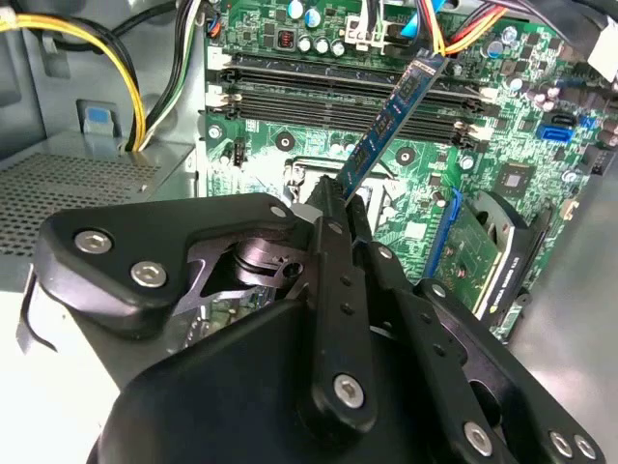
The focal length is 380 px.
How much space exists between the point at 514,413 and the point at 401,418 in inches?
1.41

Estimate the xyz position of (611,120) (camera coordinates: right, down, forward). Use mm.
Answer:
(175, -62, 218)

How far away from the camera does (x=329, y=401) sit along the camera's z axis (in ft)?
0.20

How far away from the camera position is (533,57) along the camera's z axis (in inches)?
8.18

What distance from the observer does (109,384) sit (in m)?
0.06

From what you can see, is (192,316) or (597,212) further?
(192,316)

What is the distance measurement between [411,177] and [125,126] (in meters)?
0.19

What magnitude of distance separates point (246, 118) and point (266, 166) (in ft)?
0.11

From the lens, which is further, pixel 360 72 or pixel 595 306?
pixel 595 306

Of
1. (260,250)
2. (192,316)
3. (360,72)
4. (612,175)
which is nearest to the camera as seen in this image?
(260,250)

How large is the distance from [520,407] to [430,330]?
0.088 feet

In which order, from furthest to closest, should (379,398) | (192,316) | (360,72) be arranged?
(192,316), (360,72), (379,398)

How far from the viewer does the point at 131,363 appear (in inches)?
2.65

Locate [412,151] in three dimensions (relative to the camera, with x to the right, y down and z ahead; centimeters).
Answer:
(6.5, -4.8, 23.8)

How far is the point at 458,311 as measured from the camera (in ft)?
0.38

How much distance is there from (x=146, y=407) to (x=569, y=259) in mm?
289

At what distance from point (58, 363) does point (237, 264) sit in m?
0.05

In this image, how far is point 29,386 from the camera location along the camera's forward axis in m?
0.14

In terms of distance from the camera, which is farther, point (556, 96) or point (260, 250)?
point (556, 96)

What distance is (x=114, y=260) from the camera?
0.233ft

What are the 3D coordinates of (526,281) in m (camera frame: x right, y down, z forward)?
(0.164, 0.039, 0.284)

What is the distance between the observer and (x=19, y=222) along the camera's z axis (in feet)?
0.51

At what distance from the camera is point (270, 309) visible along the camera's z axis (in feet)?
0.28
